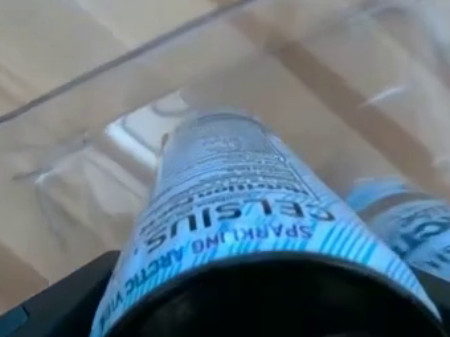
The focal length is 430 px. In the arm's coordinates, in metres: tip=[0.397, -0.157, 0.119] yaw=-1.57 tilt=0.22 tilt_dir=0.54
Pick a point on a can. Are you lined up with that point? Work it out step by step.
Can: pixel (257, 270)
Going straight down, the gripper lands at: (246, 265)
Offset right in the image ≈ 0.002 m
Offset up in the image ≈ 0.014 m
Image right, in the arm's axes = (cos(yaw), sin(yaw)) = (cos(-1.57), sin(-1.57)) = (0.001, -1.000)
Image up, in the arm's axes = (-sin(yaw), cos(yaw)) = (1.000, 0.001)
Move = offset right * image right + offset up * image up = 0.002 * (0.001, -1.000) + 0.014 * (1.000, 0.001) = (0.014, -0.002) m
Goal = tip + move = (0.397, -0.157) + (0.014, -0.002) = (0.411, -0.159) m
Distance to move = sqrt(0.014^2 + (-0.002)^2) = 0.014 m
Lined up (within 0.02 m)? 0.014 < 0.02, so yes
